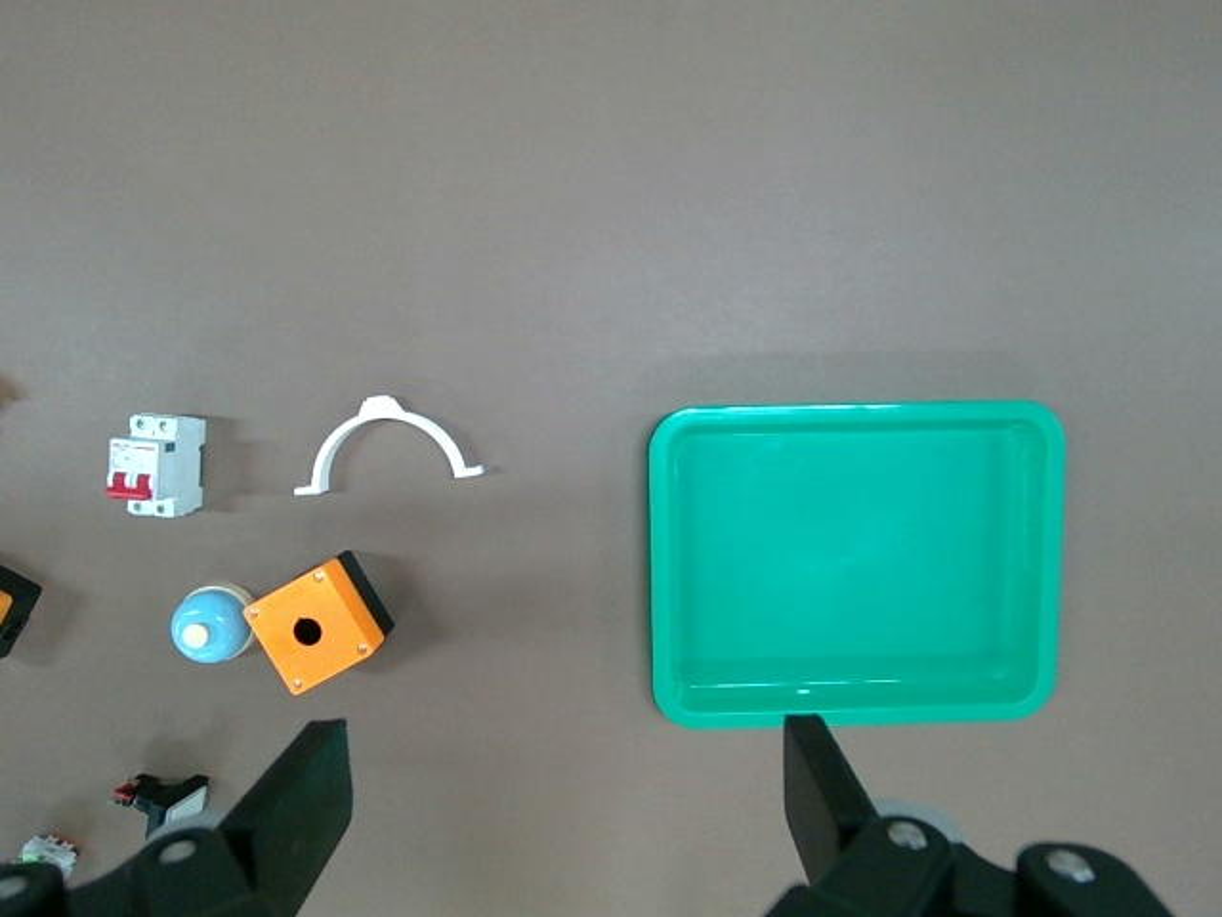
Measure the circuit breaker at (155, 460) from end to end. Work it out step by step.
Physical size ~ 7.6 cm
Edges: (153, 514), (158, 415)
Size in pixels = sqrt((158 - 153)**2 + (514 - 415)**2) = 99 px
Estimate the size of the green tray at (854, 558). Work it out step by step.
Physical size ~ 32.3 cm
Edges: (651, 568), (1057, 560)
Size in pixels = sqrt((1057 - 651)**2 + (568 - 560)**2) = 406 px
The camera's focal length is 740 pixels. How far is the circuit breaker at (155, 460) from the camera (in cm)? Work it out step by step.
Depth = focal length * physical size / size in pixels = 740 * 7.6 / 99 = 56.8 cm
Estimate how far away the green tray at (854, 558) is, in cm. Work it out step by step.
Depth = focal length * physical size / size in pixels = 740 * 32.3 / 406 = 58.9 cm
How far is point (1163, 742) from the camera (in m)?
0.633
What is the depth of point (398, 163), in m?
0.581
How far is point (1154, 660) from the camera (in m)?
0.625
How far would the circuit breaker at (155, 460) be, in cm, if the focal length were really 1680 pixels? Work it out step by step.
Depth = focal length * physical size / size in pixels = 1680 * 7.6 / 99 = 129.0 cm
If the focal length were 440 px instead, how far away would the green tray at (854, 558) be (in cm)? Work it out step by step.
Depth = focal length * physical size / size in pixels = 440 * 32.3 / 406 = 35.0 cm
